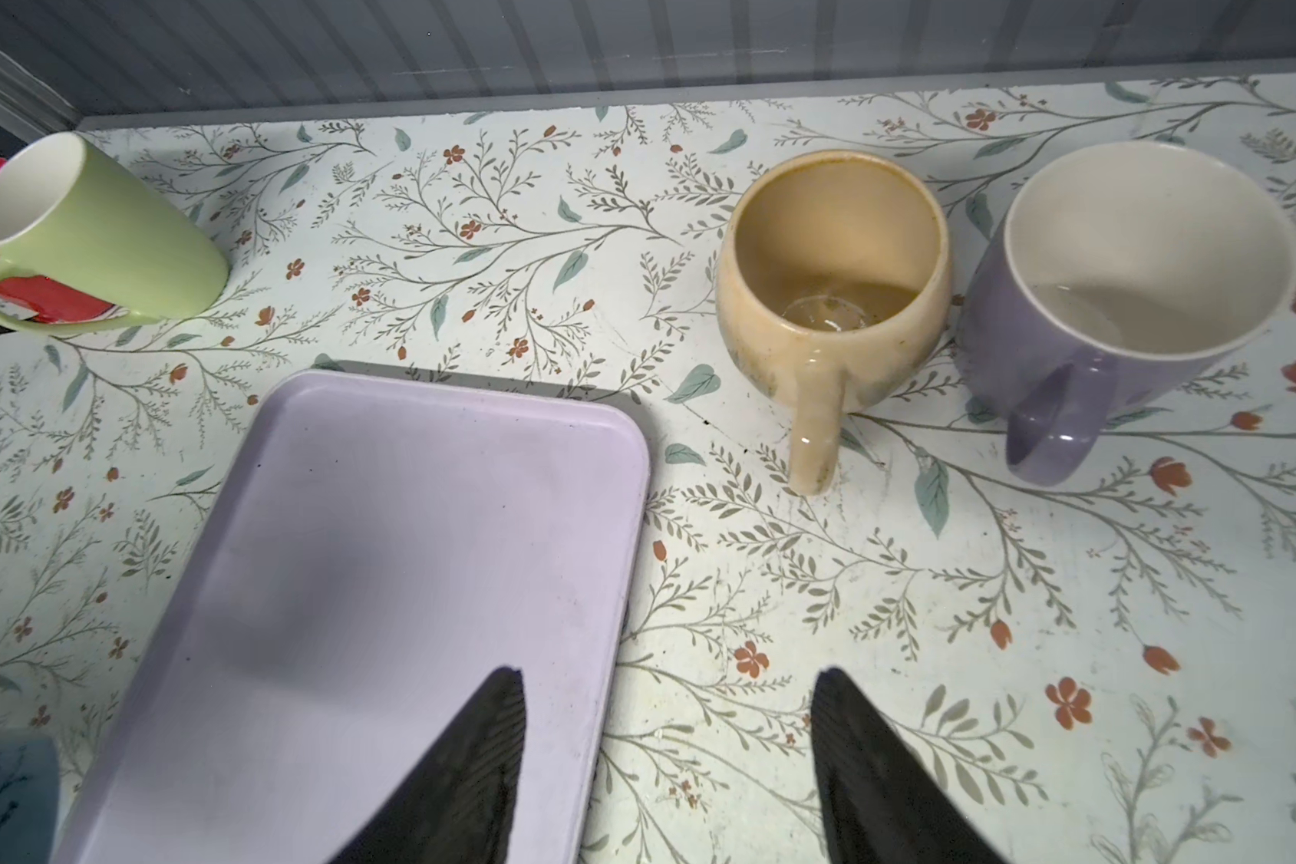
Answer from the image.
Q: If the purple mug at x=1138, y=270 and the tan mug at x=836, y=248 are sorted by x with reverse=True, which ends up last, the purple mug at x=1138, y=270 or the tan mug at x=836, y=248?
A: The tan mug
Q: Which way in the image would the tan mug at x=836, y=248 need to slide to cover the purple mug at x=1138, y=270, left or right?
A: Right
